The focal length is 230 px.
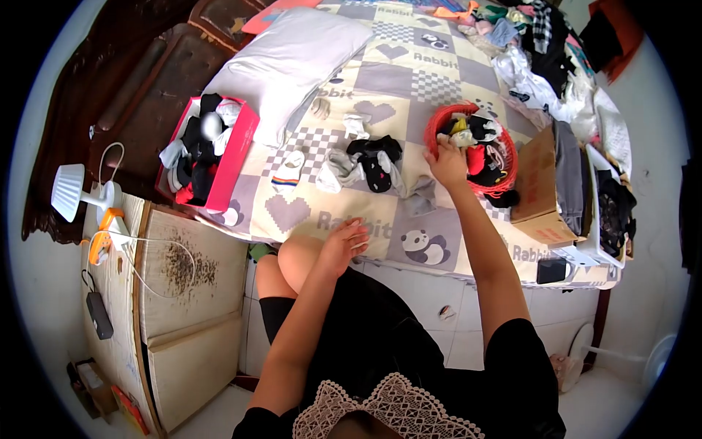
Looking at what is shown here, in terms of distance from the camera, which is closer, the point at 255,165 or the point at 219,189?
the point at 219,189

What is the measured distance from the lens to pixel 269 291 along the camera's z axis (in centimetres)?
50.9

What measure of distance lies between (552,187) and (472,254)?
0.970 ft

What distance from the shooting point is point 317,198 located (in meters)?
0.57

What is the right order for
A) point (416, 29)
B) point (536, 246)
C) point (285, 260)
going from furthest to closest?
point (416, 29), point (536, 246), point (285, 260)

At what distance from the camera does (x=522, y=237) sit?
0.55 meters

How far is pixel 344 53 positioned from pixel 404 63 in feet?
0.75

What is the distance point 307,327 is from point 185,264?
43.7 cm

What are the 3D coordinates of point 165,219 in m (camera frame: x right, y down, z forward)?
(-0.462, 0.007, 0.417)

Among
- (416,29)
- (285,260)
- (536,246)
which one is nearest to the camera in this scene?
(285,260)

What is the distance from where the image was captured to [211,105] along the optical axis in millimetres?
475

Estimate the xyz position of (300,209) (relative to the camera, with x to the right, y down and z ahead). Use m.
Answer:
(-0.134, -0.018, 0.574)

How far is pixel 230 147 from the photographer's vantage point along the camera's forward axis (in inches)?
19.38

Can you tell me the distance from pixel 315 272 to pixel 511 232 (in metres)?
0.57

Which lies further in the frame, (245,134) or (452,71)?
(452,71)

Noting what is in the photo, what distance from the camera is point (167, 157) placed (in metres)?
0.43

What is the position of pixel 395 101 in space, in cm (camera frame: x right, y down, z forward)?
(13.8, -36.9, 64.9)

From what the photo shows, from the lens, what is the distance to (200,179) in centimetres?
45.1

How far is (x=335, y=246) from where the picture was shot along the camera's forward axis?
42.1 centimetres

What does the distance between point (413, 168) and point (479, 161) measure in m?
0.19

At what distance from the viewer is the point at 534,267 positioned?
0.53m

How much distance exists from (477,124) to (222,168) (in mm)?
657

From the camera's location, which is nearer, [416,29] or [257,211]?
[257,211]
